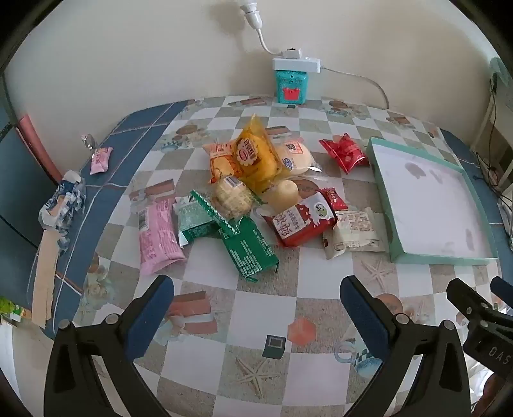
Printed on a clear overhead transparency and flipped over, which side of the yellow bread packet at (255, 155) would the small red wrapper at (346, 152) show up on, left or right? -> left
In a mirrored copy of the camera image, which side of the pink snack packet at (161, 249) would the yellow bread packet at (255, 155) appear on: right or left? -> left
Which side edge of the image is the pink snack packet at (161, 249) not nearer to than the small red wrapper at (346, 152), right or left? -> right
